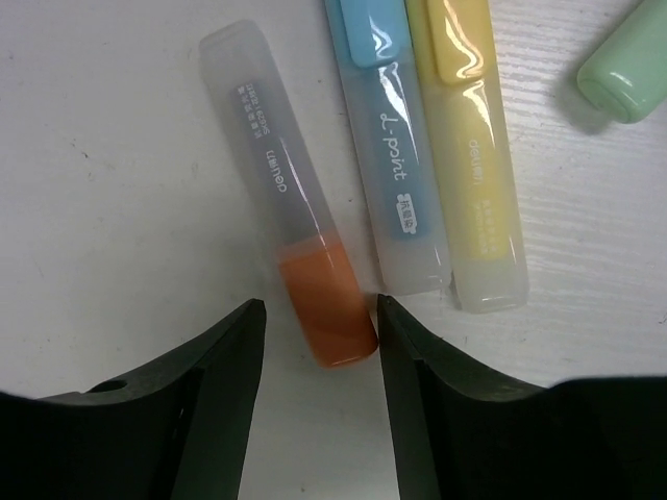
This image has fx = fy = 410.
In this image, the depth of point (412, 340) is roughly 100 millimetres.
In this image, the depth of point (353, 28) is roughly 120 millimetres.
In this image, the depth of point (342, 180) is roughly 144 millimetres.
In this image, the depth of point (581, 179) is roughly 135 millimetres.
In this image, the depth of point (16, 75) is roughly 150 millimetres.
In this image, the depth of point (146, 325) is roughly 162 millimetres.
